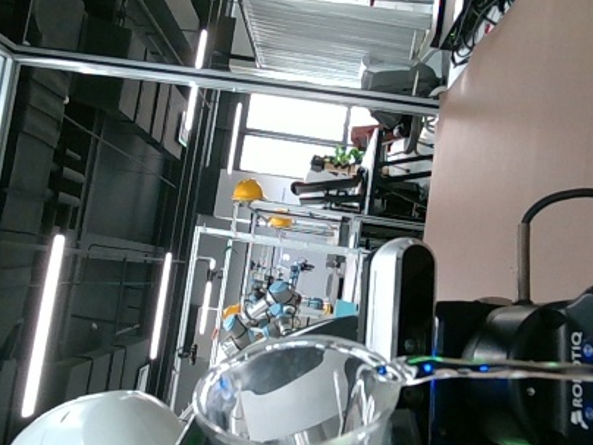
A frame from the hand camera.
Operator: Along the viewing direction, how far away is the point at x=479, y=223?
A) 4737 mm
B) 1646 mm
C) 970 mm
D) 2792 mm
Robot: C)
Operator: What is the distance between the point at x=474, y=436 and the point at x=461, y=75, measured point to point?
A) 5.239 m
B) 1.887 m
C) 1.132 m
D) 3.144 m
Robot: C)
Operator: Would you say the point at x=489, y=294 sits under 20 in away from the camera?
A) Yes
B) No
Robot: B)
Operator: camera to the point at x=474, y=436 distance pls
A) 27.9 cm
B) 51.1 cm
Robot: A)
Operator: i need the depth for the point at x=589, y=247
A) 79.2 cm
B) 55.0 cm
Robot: B)
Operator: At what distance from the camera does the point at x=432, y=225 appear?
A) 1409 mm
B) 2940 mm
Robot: A)
